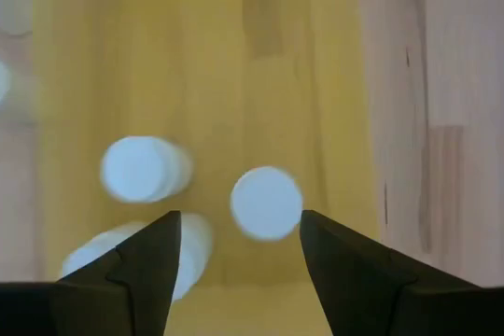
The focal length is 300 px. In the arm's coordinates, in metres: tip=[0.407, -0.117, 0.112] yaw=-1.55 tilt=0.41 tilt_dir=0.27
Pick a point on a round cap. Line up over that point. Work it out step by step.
Round cap: at (266, 199)
Where the gripper would land: (243, 208)
Error right in the picture: about 0.012 m
Error up in the picture: about 0.006 m
Picture right, in the arm's axes = (cos(yaw), sin(yaw)) = (cos(-1.55), sin(-1.55)) = (0.021, -1.000)
Picture up, in the arm's axes = (-sin(yaw), cos(yaw)) = (1.000, 0.021)
Move = error right * picture right + error up * picture up = 0.012 * (0.021, -1.000) + 0.006 * (1.000, 0.021) = (0.006, -0.012) m
Goal = tip + move = (0.407, -0.117) + (0.006, -0.012) = (0.413, -0.129) m
Length of the move = sqrt(0.006^2 + (-0.012)^2) = 0.013 m
Lined up before moving (within 0.02 m)? 0.013 < 0.02, so yes
